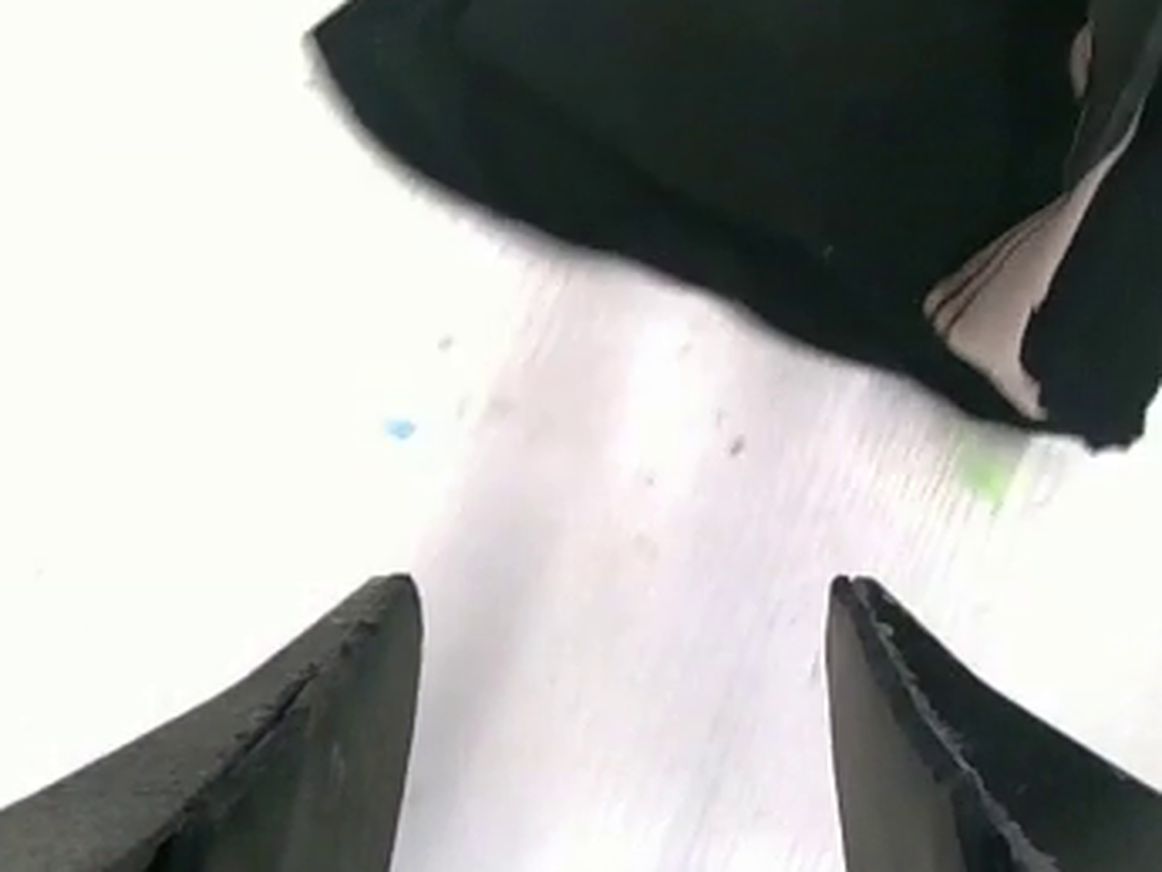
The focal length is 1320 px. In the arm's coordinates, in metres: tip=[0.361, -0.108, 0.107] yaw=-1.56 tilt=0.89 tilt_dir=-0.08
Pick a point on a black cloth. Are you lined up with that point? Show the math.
Black cloth: pixel (715, 45)
Going straight down, the gripper lands at: (587, 531)
Error right in the image ≈ 0.023 m
Error up in the image ≈ 0.092 m
Image right, in the arm's axes = (cos(yaw), sin(yaw)) = (cos(-1.56), sin(-1.56)) = (0.011, -1.000)
Image up, in the arm's axes = (-sin(yaw), cos(yaw)) = (1.000, 0.011)
Move = error right · image right + error up · image up = 0.023 · (0.011, -1.000) + 0.092 · (1.000, 0.011) = (0.092, -0.022) m
Target = tip + move = (0.361, -0.108) + (0.092, -0.022) = (0.453, -0.130) m
Distance to move = √(0.092² + (-0.022)²) = 0.095 m
Lined up (within 0.02 m)? 0.095 ≥ 0.02, so no
